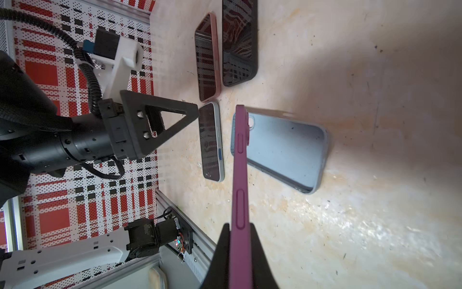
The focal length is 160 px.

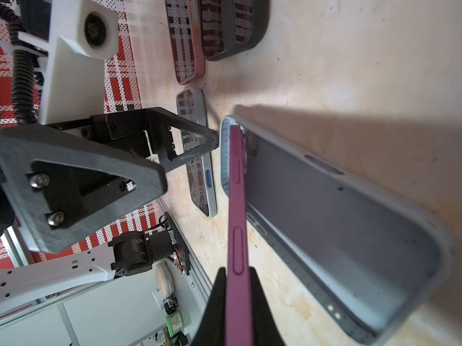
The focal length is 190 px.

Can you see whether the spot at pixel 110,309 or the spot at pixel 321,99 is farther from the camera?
The spot at pixel 110,309

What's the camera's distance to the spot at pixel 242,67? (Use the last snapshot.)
14.1 centimetres

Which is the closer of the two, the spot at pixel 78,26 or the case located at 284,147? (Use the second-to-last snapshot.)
The case located at 284,147

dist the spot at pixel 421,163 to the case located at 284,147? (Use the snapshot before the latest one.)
11.4 centimetres

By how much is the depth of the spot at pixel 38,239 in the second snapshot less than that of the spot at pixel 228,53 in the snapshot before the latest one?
16.0 centimetres

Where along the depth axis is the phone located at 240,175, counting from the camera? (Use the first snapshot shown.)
8.7 centimetres

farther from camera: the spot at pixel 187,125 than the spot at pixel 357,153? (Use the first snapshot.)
Yes

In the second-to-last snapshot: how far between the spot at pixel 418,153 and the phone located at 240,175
13.6 centimetres

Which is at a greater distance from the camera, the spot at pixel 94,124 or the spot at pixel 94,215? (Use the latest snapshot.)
The spot at pixel 94,124

